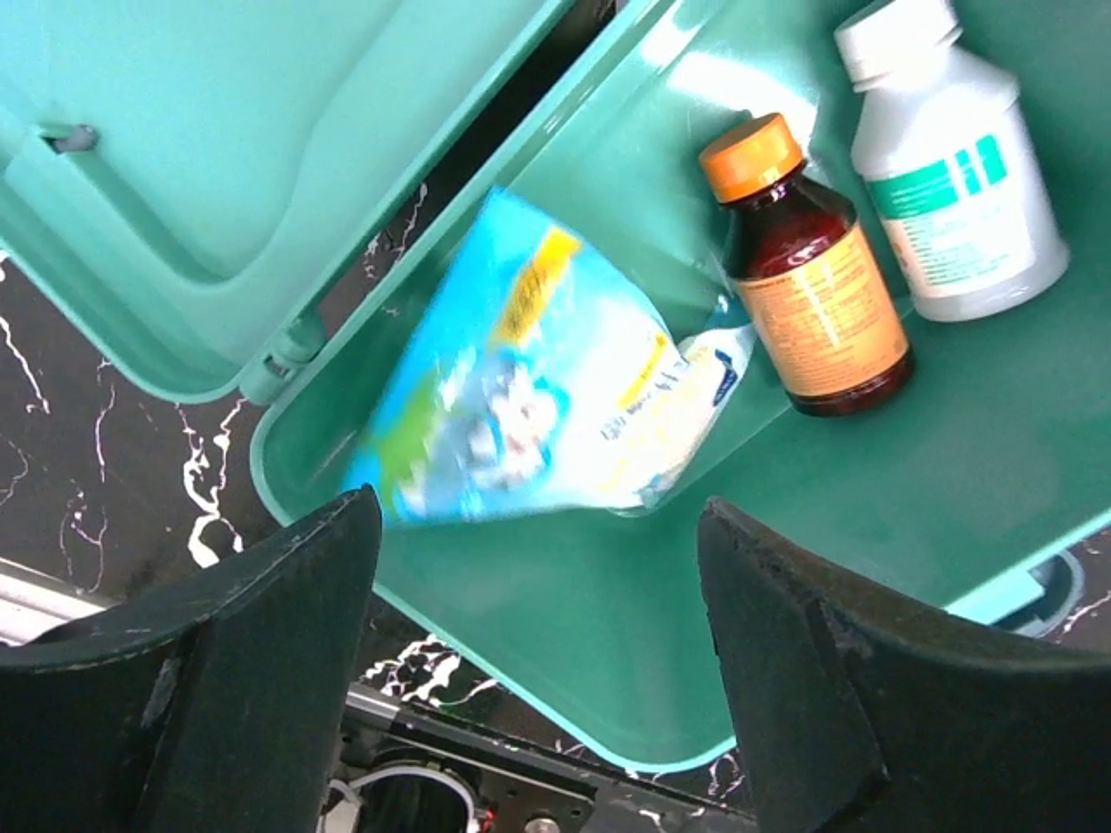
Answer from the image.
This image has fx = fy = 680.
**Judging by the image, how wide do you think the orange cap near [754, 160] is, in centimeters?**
3 cm

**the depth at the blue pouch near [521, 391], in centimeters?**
18 cm

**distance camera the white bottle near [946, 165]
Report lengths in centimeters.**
19 cm

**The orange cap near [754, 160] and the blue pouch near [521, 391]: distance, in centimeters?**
10 cm

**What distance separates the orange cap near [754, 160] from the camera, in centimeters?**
20 cm

